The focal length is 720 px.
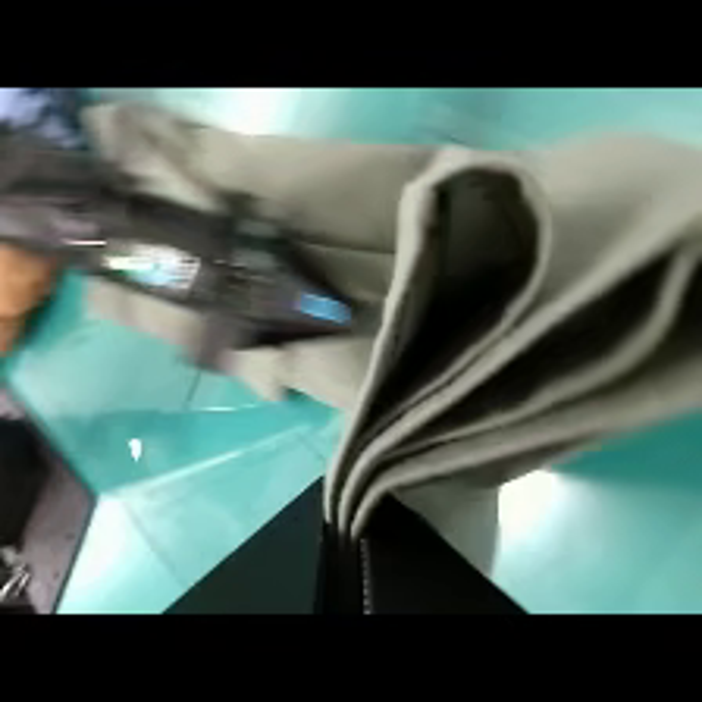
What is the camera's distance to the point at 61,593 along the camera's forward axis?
2.399ft

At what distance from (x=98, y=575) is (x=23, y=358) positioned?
0.251m

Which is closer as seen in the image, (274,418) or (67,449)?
(274,418)

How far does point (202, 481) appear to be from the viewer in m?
0.587

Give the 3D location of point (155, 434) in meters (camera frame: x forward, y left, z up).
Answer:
(0.627, 0.131, -0.039)

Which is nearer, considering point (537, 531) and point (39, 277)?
point (537, 531)

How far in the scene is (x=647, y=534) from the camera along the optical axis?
358mm

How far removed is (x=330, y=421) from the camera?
1.605ft

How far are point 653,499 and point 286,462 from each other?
0.248 metres

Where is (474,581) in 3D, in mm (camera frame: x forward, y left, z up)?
(117, -28, -31)

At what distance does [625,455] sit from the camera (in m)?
0.363

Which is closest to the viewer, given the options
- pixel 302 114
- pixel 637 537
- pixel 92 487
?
pixel 637 537

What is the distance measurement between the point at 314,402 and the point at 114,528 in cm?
28.3

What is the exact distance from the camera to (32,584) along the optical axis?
76.3 cm

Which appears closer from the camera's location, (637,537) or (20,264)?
(637,537)

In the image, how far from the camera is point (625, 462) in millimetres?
363

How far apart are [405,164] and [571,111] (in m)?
0.088

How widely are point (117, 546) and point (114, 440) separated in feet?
0.327

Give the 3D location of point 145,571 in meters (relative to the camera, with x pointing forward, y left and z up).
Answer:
(0.643, 0.142, -0.163)

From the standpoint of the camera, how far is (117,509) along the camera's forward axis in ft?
2.199

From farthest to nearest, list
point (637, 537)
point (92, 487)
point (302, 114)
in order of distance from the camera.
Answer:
1. point (92, 487)
2. point (302, 114)
3. point (637, 537)

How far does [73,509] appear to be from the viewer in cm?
71.2

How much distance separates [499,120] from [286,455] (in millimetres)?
261
